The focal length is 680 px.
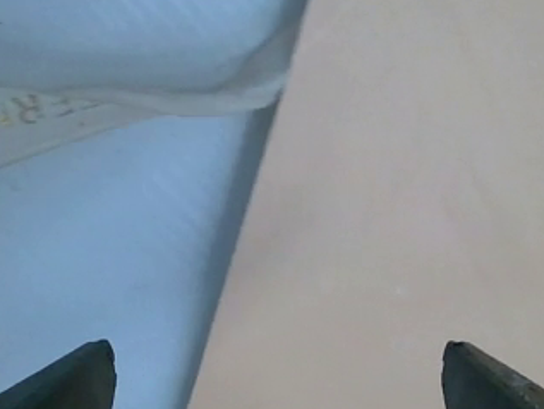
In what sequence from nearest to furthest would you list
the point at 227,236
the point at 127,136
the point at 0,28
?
the point at 0,28, the point at 127,136, the point at 227,236

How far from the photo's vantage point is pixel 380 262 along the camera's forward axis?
0.250 metres

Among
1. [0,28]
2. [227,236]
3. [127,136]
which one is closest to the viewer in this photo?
[0,28]

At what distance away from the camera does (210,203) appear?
0.227 m

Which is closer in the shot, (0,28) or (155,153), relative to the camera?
(0,28)

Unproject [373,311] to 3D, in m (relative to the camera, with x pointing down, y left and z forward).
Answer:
(0.042, -0.039, 0.259)

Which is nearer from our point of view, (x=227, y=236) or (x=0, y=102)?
(x=0, y=102)

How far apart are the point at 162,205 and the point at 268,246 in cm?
4.0

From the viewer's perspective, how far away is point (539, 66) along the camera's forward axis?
22.7 centimetres

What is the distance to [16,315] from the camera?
231mm

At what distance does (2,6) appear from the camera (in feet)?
0.619

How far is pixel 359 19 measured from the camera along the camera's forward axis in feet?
0.685

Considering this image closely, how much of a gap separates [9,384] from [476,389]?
0.610 ft

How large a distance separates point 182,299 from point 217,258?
0.020 meters

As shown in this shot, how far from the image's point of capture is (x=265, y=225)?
0.233 meters

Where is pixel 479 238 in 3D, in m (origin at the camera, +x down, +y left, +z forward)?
(0.013, -0.078, 0.253)

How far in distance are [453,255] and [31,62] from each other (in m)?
0.161

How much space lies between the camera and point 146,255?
231 mm

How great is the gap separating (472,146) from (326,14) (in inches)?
2.79

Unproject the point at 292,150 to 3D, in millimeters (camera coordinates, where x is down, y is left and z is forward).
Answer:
(-17, -7, 223)

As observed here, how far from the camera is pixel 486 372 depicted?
0.383 feet

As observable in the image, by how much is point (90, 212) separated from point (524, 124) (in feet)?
0.493
